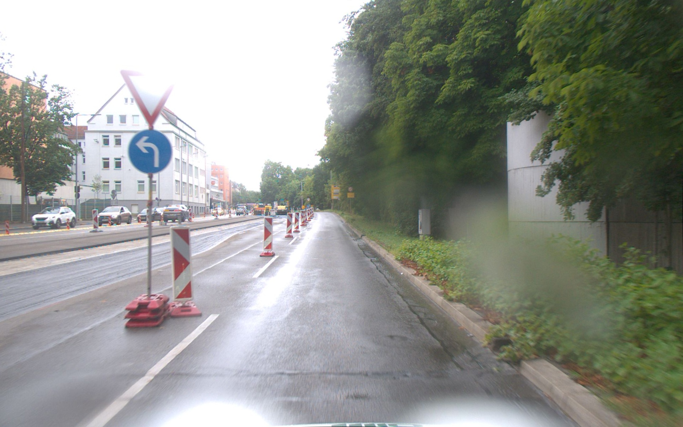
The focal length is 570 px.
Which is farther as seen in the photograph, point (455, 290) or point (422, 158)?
point (422, 158)

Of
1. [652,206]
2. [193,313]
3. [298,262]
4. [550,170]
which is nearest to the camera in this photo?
[193,313]

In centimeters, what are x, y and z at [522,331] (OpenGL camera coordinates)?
(193, -128, -635)

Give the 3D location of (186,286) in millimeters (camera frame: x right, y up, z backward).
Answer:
(-2406, -1101, -8627)

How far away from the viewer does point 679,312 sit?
539 centimetres

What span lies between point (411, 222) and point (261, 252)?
10.5 metres

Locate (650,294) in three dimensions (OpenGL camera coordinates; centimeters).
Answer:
(297, -79, -561)

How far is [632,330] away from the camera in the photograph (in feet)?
16.1

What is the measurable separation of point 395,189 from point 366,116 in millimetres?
5426

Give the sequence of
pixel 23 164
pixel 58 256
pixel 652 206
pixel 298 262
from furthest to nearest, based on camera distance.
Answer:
pixel 23 164 > pixel 58 256 > pixel 298 262 > pixel 652 206

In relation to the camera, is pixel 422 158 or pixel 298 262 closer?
pixel 298 262

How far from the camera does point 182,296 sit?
8570 millimetres

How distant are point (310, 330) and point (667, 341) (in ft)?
13.0

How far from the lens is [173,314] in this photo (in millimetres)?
8208

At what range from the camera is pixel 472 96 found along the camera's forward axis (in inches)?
859

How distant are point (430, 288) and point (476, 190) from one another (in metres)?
12.0

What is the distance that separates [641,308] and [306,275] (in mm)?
8461

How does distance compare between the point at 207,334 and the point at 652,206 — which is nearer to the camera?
the point at 207,334

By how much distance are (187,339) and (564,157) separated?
11775 mm

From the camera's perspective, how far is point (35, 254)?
17604 mm

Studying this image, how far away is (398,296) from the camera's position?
33.4ft

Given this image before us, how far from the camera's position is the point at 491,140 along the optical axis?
63.7 ft

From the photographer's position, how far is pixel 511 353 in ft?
19.4
